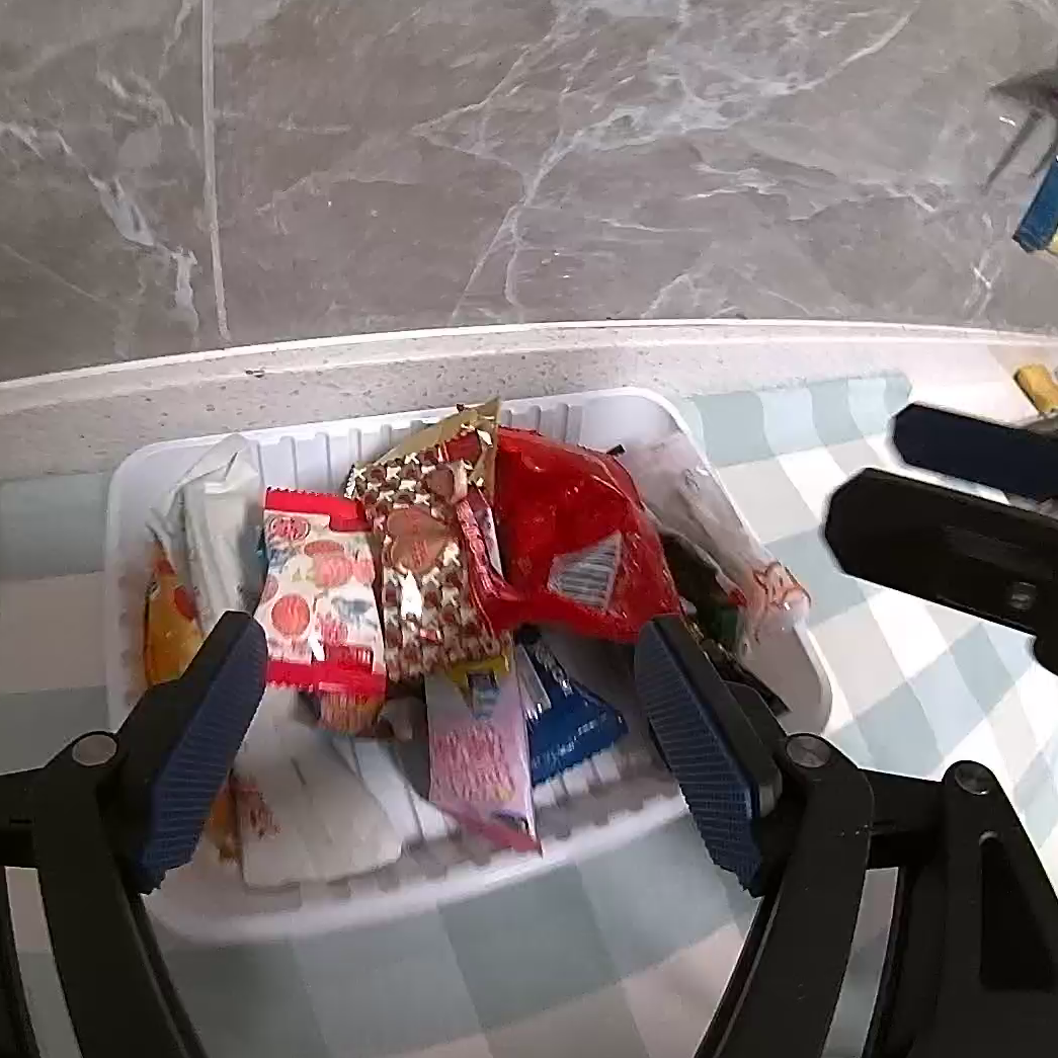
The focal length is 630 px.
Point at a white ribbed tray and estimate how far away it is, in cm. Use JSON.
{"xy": [369, 887], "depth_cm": 16.5}
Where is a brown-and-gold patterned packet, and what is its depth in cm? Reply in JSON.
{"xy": [429, 583], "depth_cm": 18.8}
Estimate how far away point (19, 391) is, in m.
0.230
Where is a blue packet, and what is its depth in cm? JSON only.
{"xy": [566, 715], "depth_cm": 21.3}
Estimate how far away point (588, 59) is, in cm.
19.9
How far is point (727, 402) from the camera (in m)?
0.366
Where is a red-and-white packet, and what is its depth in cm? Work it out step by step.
Position in the image: (323, 614)
Edges: (263, 588), (374, 595)
Size in pixels = √((374 − 263)² + (595 − 588)²) = 111 px
True size ≈ 3.4 cm
Depth = focal length × true size / size in pixels = 630 × 3.4 / 111 = 19.3 cm
